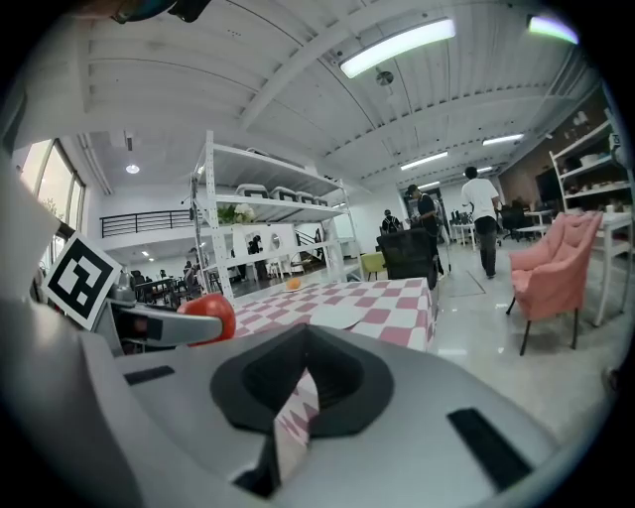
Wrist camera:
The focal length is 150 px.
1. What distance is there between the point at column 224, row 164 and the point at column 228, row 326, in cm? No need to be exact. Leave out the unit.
139
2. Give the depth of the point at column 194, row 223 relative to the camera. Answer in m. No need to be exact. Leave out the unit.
1.15
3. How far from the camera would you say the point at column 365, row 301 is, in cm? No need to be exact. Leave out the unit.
50
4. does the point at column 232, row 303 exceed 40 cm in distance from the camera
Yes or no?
Yes.
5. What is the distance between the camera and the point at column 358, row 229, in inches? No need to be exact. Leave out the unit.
210
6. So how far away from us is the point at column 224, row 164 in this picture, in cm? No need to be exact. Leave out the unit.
106
